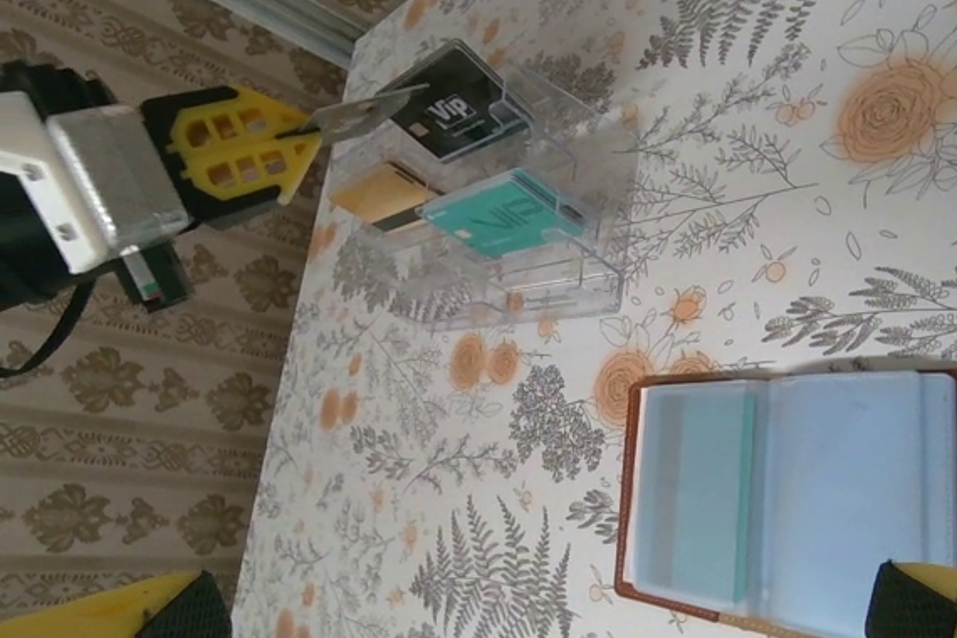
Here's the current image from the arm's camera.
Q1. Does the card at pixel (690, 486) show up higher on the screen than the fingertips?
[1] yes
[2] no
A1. 1

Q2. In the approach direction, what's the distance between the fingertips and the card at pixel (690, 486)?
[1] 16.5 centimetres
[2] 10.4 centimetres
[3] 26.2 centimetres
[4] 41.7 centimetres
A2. 1

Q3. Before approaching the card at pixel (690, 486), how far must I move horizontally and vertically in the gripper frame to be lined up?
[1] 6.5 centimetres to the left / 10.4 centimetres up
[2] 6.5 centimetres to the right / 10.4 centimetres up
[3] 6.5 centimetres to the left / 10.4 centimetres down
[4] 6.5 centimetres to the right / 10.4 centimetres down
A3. 4

